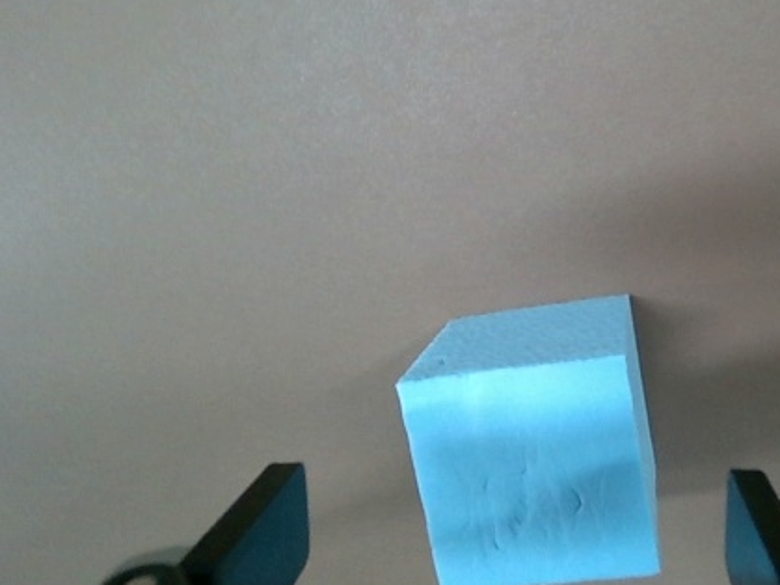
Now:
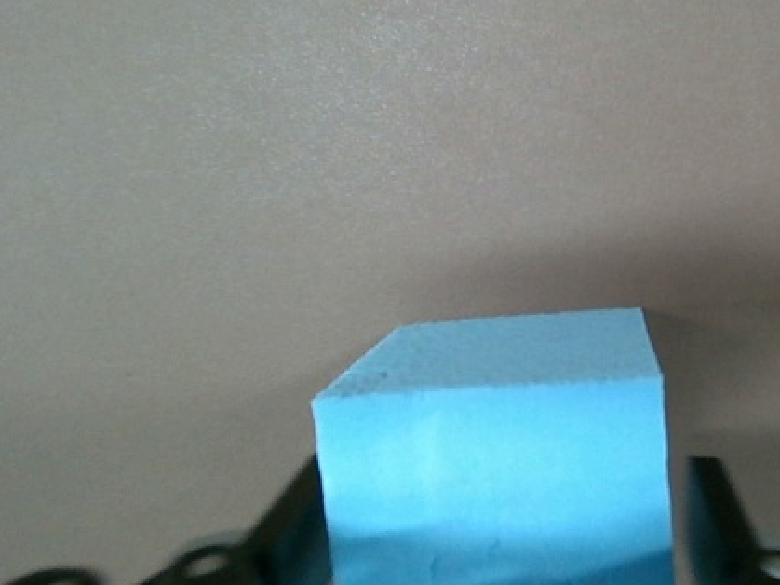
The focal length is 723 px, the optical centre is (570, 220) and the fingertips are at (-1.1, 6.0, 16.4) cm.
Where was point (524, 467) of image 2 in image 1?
[539, 418]
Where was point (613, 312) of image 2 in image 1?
[606, 298]
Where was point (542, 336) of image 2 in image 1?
[552, 323]
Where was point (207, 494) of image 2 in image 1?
[324, 449]
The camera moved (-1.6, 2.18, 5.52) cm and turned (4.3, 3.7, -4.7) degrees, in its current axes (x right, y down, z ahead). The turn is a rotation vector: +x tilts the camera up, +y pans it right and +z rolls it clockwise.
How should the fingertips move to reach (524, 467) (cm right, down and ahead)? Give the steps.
Same point in image 1: (539, 418)
Lens distortion: small
With the camera's turn undone = (539, 418) rotated by (-4.3, -3.7, 4.7) degrees = (472, 474)
Disparity in x = 472 - 524 = -52 px
Pixels from centre = 472 - 570 = -98 px
Depth = (focal length * move right - pixels from centre * move ahead) / disparity = (723 * (-1.6) - (-98) * 5.52) / (-52) = (-1156.8 - (-540.96)) / (-52) = -615.84 / (-52) = 11.8 cm
Right of the camera = (x - centre x) * depth / focal length = (524 - 570) * 11.8 / 723 = -0.8 cm
Down from the camera = (y - centre y) * depth / focal length = (467 - 220) * 11.8 / 723 = 4.0 cm
Offset = (right, down, depth) - fingertips = (-0.8, 4.0, 11.8) - (-1.1, 6.0, 16.4) = (0.3, -2.0, -4.6) cm
Would the fingertips close on that exact spot? no
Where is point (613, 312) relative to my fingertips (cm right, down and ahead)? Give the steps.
Same point in image 1: (606, 298)
Lens distortion: small
With the camera's turn undone = (606, 298) rotated by (-4.3, -3.7, 4.7) degrees = (551, 354)
Disparity in x = 551 - 613 = -62 px
Pixels from centre = 551 - 570 = -19 px
Depth = (focal length * move right - pixels from centre * move ahead) / disparity = (723 * (-1.6) - (-19) * 5.52) / (-62) = (-1156.8 - (-104.88)) / (-62) = -1051.92 / (-62) = 17.0 cm
Right of the camera = (x - centre x) * depth / focal length = (613 - 570) * 17.0 / 723 = 1.0 cm
Down from the camera = (y - centre y) * depth / focal length = (312 - 220) * 17.0 / 723 = 2.2 cm
Offset = (right, down, depth) - fingertips = (1.0, 2.2, 17.0) - (-1.1, 6.0, 16.4) = (2.1, -3.8, 0.6) cm
Would the fingertips close on that exact spot? no
